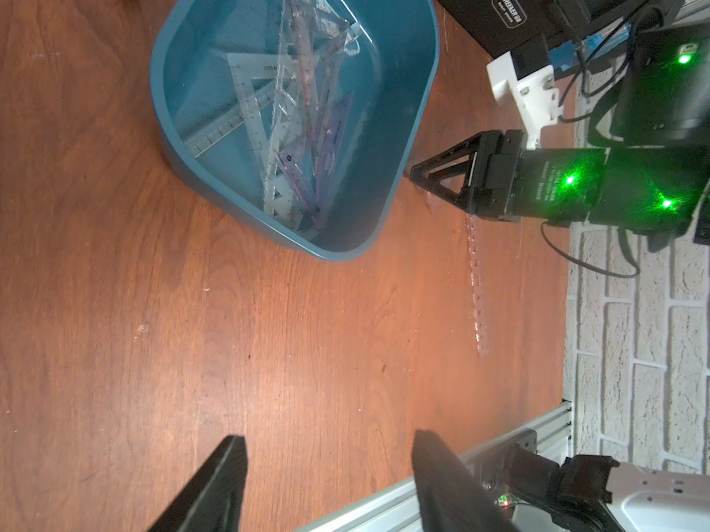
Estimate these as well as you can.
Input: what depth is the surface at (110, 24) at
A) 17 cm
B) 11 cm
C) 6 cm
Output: A
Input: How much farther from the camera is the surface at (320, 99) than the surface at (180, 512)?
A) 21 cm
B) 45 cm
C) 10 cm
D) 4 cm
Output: A
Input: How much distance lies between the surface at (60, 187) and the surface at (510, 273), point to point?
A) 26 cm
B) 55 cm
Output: B
